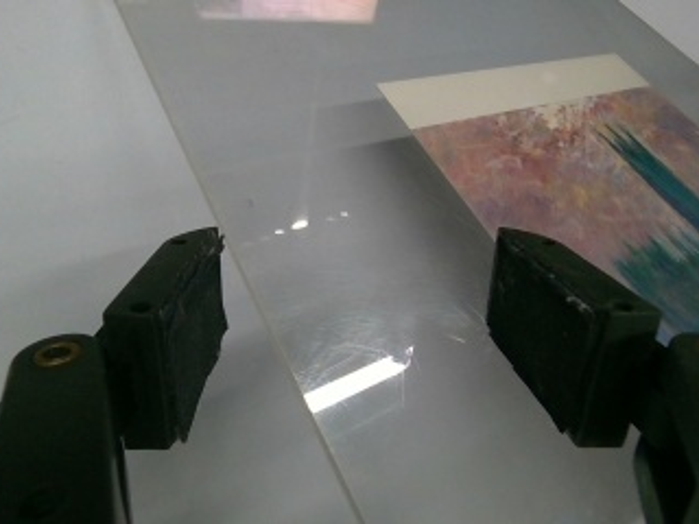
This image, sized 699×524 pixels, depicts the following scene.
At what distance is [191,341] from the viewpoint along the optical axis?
81 mm

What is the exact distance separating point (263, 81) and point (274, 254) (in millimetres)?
69

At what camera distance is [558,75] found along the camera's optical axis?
18.9cm

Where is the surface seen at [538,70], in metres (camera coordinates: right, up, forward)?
(0.073, 0.074, 0.187)

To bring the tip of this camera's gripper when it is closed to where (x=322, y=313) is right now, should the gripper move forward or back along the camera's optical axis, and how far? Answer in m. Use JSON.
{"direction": "forward", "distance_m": 0.031}

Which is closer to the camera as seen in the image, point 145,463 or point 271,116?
point 145,463

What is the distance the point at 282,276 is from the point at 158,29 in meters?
0.101

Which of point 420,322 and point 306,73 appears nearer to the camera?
point 420,322

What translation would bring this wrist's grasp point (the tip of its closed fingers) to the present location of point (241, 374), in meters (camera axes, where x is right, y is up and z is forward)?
(-0.034, -0.029, 0.016)

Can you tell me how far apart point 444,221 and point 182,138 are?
0.311ft

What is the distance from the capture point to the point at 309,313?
0.465 ft

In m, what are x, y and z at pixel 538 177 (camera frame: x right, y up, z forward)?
(0.058, 0.026, 0.149)

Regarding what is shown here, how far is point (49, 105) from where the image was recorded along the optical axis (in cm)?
13.8

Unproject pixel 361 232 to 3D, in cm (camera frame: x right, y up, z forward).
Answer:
(0.4, 1.0, 16.0)

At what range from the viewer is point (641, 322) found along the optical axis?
7.4cm

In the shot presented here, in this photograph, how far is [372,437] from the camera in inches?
5.26

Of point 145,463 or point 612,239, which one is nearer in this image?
point 145,463

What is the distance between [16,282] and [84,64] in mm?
76

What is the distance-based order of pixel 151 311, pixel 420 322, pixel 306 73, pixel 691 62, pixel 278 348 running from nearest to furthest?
pixel 151 311 < pixel 278 348 < pixel 420 322 < pixel 306 73 < pixel 691 62

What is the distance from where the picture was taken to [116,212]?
0.133m

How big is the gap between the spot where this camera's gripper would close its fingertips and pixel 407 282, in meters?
0.049

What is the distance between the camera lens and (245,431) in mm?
122

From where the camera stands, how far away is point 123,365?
71 millimetres

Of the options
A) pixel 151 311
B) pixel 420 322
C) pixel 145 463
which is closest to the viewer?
pixel 151 311

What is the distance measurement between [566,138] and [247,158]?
10.9cm

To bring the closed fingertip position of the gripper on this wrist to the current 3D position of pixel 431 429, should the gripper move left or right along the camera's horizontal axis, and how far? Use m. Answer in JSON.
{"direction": "right", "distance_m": 0.020}

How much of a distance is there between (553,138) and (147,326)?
0.146m
